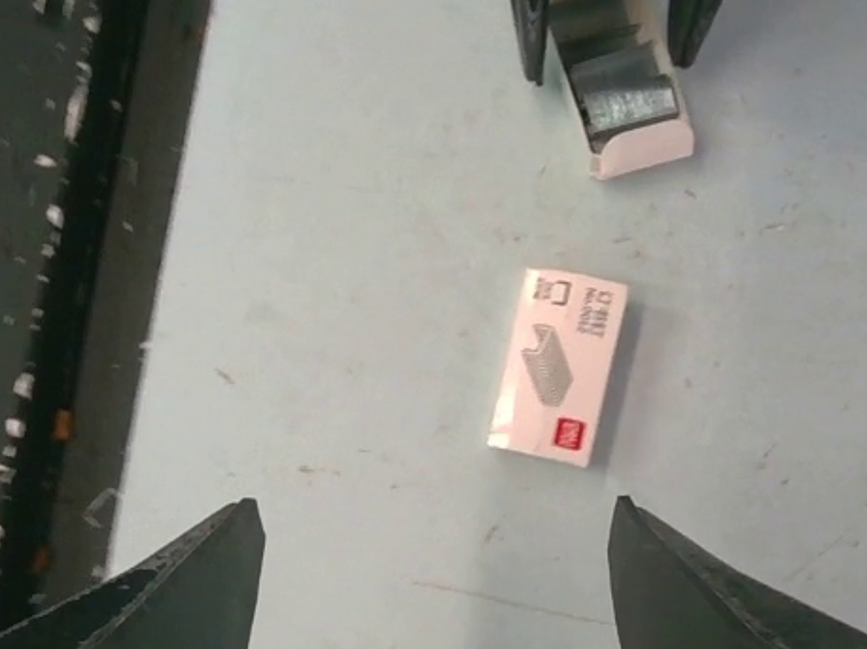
### sideways move needed to align with the small white box at column 570, row 303, in meters?
right: 0.04

### How much reach is still needed along the approach axis to get level with the small white box at column 570, row 303, in meters? Number only.
0.10

